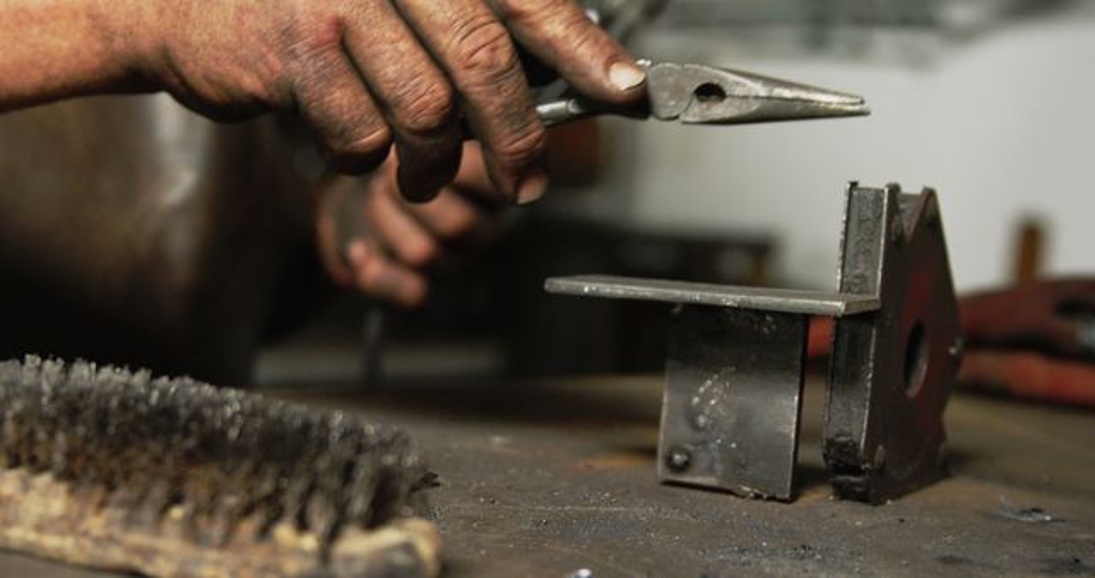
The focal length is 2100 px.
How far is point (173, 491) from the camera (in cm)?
49.3
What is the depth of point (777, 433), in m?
0.617
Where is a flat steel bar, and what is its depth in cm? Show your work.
Location: (716, 296)
Edges: (544, 283), (876, 306)
Apparent size = √((876 − 544)² + (306 − 283)²) = 333 px
Physical size ≈ 9.5 cm
Distance = focal length × physical size ÷ apparent size = 2100 × 9.5 ÷ 333 = 59.9 cm
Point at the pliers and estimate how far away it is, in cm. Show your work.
Location: (709, 100)
Edges: (538, 106), (863, 100)
Apparent size = √((863 − 538)² + (106 − 100)²) = 325 px
Physical size ≈ 9.8 cm
Distance = focal length × physical size ÷ apparent size = 2100 × 9.8 ÷ 325 = 63.3 cm
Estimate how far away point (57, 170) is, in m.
0.882
